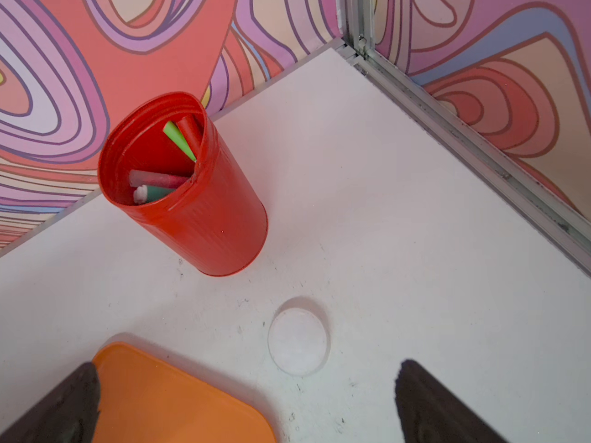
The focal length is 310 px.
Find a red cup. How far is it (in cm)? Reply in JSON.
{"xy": [208, 220], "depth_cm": 25.8}
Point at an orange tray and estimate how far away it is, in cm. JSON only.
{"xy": [175, 427], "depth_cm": 28.6}
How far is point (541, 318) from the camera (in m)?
0.236
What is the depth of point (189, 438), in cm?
27.8
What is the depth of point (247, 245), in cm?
31.7
